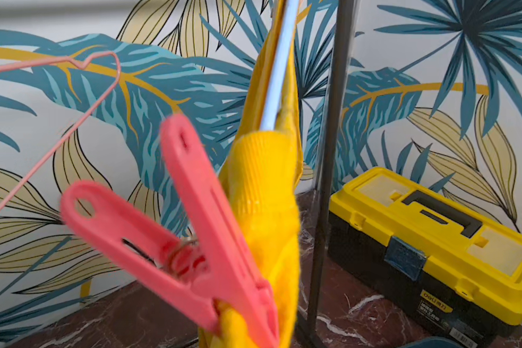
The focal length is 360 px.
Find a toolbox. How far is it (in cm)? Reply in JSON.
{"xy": [453, 266], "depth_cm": 59.1}
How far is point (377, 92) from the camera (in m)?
0.837
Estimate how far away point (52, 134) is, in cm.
56.2
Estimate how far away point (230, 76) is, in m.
0.726
